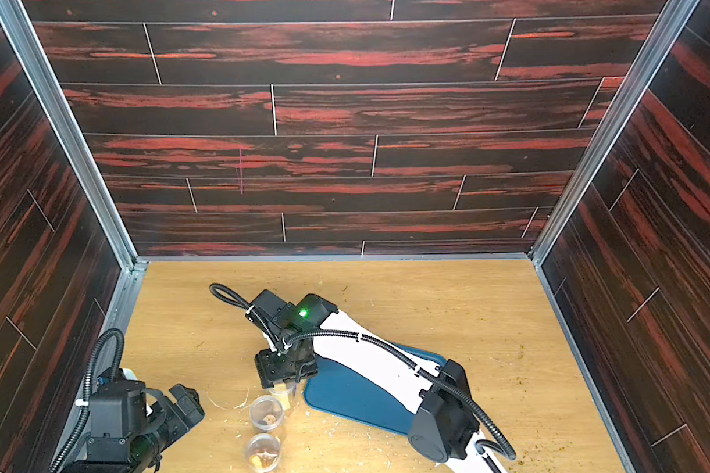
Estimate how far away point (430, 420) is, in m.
0.539
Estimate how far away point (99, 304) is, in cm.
111.1
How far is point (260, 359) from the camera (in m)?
0.784
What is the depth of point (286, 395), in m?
0.887
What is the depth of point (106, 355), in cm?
104.9
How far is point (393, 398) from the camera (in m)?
0.606
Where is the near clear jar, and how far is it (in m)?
(264, 452), 0.791 m
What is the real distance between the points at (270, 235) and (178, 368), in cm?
43.6
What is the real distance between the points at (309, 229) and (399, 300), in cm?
31.0
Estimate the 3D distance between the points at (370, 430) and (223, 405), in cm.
32.7
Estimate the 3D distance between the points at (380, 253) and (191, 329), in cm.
56.8
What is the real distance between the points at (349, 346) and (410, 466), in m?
0.396
